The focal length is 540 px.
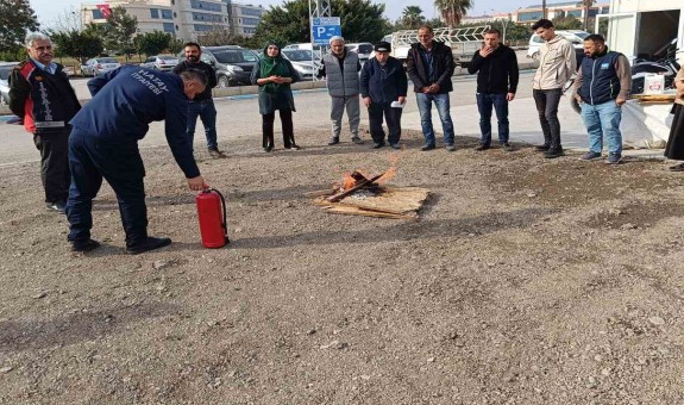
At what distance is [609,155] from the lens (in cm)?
662

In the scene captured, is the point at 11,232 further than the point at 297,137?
No

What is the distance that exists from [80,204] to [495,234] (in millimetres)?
3432

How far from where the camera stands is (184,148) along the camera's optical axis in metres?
4.02

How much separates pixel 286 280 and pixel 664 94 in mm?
6258

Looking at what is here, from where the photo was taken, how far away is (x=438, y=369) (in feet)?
9.11

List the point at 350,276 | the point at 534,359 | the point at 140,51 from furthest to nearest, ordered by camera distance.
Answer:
the point at 140,51, the point at 350,276, the point at 534,359

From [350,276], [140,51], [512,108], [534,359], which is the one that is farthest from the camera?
[140,51]

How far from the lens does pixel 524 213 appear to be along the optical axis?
5.08 meters

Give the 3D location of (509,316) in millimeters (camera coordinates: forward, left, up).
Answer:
(3256, -988, -668)

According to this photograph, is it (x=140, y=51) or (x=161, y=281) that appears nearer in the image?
(x=161, y=281)

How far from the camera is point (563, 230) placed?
460cm

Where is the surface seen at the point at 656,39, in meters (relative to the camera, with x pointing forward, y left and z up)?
(19.37, -11.16, 5.78)

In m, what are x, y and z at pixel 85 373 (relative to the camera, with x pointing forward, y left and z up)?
(2.85, 1.35, -0.89)

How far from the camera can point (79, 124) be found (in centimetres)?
409

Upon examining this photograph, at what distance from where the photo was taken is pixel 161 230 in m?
5.03

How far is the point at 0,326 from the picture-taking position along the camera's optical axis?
3.36 metres

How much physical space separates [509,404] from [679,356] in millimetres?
983

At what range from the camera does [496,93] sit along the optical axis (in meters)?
7.35

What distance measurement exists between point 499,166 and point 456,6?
5611 centimetres

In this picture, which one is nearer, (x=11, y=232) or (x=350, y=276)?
(x=350, y=276)

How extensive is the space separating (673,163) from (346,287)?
4.76m

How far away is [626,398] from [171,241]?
11.8ft
